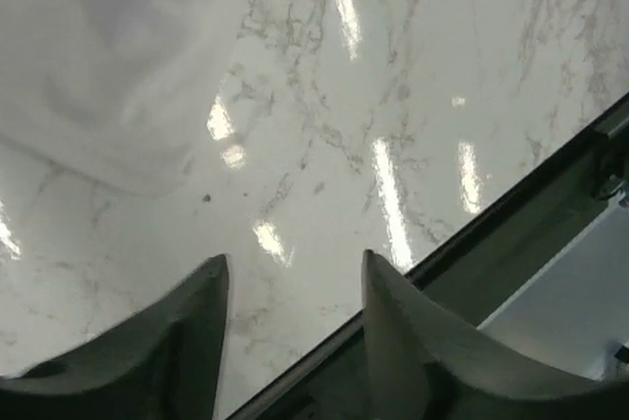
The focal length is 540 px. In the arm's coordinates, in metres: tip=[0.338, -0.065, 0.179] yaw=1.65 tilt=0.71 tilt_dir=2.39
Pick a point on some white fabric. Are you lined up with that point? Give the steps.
White fabric: pixel (88, 47)
Where the gripper would land if lowered straight down: (122, 119)
Gap right in the picture ≈ -0.012 m
Gap up in the picture ≈ 0.038 m
Picture right, in the arm's axes = (cos(yaw), sin(yaw)) = (cos(1.65), sin(1.65)) = (-0.079, 0.997)
Picture up, in the arm's axes = (-sin(yaw), cos(yaw)) = (-0.997, -0.079)
Move = gap right × picture right + gap up × picture up = -0.012 × (-0.079, 0.997) + 0.038 × (-0.997, -0.079) = (-0.037, -0.015) m
New position = tip + move = (0.338, -0.065) + (-0.037, -0.015) = (0.301, -0.080) m
Distance to move = √((-0.037)² + (-0.015)²) = 0.040 m
Lined up (within 0.02 m)? 0.040 ≥ 0.02, so no
